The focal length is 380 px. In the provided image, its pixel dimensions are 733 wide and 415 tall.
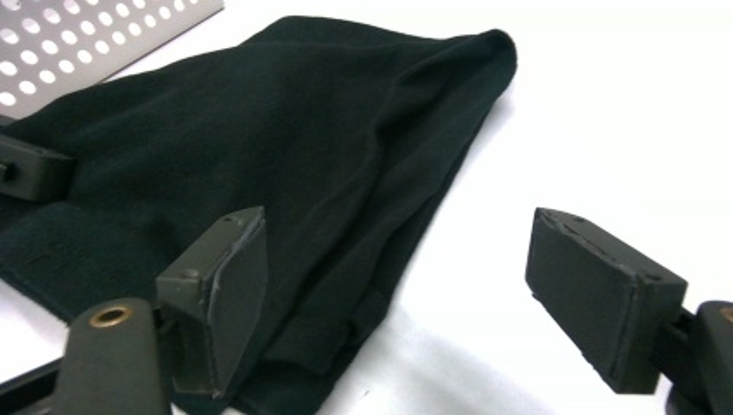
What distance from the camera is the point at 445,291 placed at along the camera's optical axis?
0.483ft

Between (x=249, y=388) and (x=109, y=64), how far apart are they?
0.307 m

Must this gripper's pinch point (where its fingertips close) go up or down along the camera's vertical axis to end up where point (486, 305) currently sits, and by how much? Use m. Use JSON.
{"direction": "down", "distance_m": 0.030}

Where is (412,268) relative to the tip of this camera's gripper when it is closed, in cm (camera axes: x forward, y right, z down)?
(4.3, 1.0, 1.9)

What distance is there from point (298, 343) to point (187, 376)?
0.062 m

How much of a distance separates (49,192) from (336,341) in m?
0.158

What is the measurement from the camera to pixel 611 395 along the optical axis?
4.61 inches

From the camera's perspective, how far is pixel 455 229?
0.539 ft

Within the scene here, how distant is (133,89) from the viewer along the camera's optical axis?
211 millimetres

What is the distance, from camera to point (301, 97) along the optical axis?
0.674 feet

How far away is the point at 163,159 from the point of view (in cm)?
18.6

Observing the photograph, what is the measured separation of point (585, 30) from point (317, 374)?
257 mm

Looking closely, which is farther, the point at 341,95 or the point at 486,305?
the point at 341,95

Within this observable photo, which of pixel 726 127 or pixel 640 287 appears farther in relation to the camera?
pixel 726 127

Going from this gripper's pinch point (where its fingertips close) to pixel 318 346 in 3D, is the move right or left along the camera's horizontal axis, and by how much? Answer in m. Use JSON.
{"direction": "left", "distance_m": 0.025}

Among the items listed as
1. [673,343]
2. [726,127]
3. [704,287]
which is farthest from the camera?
[726,127]

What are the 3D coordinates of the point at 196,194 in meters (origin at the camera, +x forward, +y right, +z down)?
(0.182, -0.082, -0.006)

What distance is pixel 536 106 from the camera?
20.3 cm

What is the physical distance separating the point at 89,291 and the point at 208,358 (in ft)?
0.393

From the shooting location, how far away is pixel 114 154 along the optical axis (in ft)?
0.613

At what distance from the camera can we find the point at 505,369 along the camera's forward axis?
0.127 metres

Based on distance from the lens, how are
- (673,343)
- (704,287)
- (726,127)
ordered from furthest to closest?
(726,127), (704,287), (673,343)

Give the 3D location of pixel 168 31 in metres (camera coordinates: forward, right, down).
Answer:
(0.330, -0.174, -0.154)

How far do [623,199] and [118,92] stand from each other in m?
0.260

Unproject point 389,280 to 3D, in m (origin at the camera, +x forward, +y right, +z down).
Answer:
(0.149, 0.010, 0.029)

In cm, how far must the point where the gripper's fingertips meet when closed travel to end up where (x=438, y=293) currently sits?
4.9

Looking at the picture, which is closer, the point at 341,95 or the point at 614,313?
the point at 614,313
